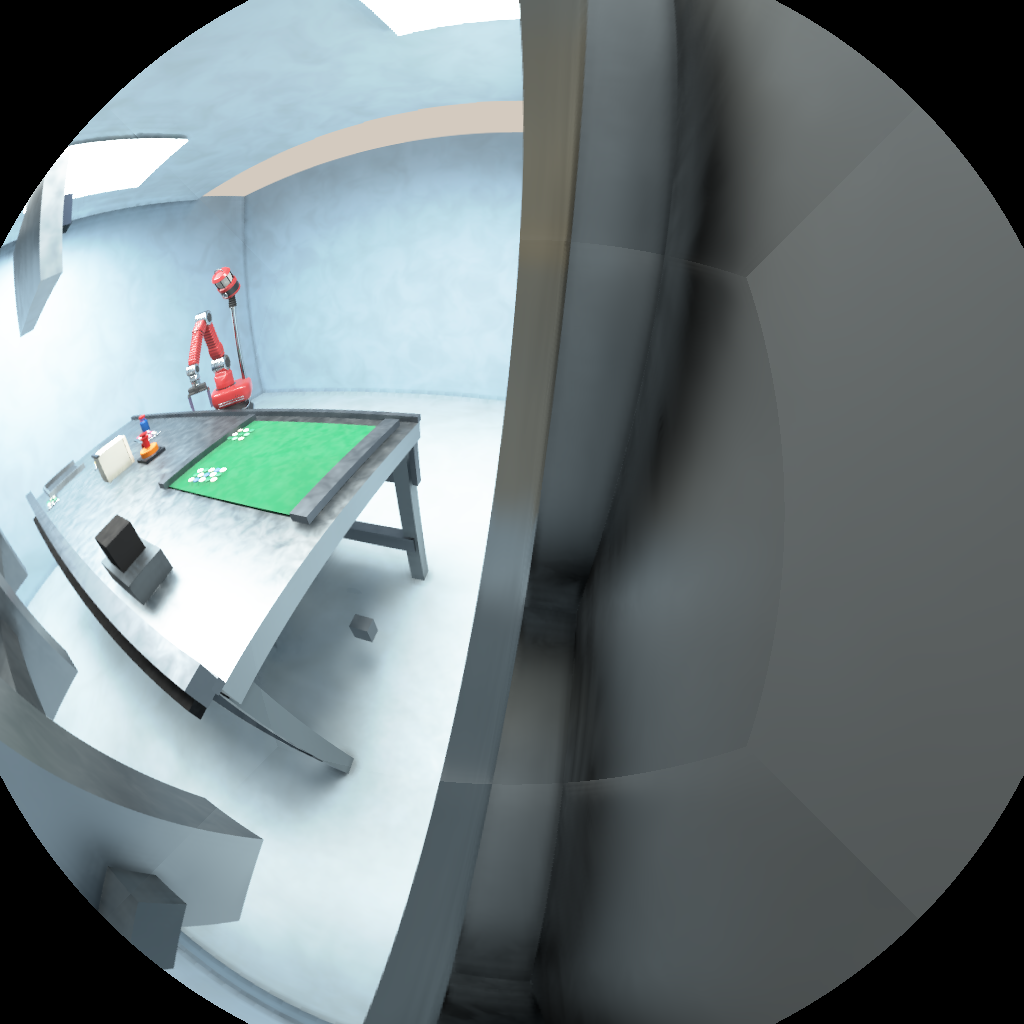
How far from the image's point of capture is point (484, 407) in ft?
11.916

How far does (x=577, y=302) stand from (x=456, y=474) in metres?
2.279

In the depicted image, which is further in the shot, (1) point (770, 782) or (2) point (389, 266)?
(2) point (389, 266)

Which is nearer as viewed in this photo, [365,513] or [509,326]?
[365,513]

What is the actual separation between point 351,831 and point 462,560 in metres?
1.443

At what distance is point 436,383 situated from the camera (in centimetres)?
380.8

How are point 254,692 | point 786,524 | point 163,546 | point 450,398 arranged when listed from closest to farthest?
point 786,524 → point 254,692 → point 163,546 → point 450,398

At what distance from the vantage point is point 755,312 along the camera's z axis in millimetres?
125

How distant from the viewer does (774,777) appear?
2.74 inches

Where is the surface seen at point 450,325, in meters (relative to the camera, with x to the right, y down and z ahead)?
(-0.668, -2.026, 3.359)

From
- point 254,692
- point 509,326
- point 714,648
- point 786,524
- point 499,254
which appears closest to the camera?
point 786,524

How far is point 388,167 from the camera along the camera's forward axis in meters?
2.210

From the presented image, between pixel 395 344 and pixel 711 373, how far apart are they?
4.125 m

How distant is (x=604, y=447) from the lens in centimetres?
42.3

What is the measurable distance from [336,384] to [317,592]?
340.5 cm

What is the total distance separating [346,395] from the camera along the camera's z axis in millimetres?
3877

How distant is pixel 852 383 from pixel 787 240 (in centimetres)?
8.3

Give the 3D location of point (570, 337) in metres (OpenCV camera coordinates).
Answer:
(0.065, -0.193, 0.347)

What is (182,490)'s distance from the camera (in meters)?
0.832

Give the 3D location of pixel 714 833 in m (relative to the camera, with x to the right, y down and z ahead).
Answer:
(0.085, 0.136, 0.083)

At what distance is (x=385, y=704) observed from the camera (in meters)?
1.199

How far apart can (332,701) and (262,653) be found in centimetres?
83.9

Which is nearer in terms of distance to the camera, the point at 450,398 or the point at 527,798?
the point at 527,798
